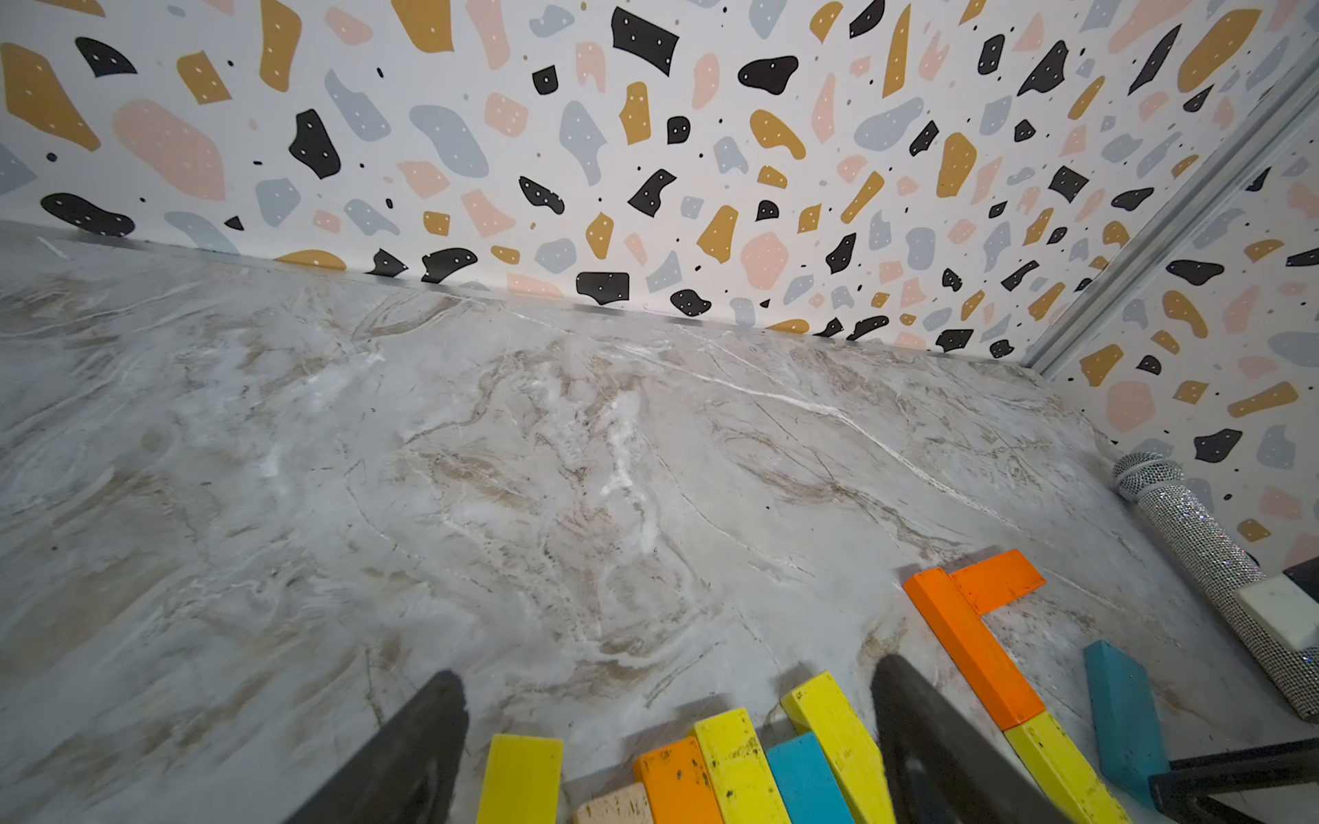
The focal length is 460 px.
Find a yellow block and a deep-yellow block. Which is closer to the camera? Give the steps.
Yellow block: at (817, 705), depth ≈ 23.8 cm
Deep-yellow block: at (749, 796), depth ≈ 20.1 cm
Comparison: 20.1 < 23.8
Answer: deep-yellow block
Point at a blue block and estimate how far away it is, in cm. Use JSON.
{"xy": [1129, 733], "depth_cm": 27.8}
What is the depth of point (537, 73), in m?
0.352
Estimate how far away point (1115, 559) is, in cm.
41.2
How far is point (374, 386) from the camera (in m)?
0.315
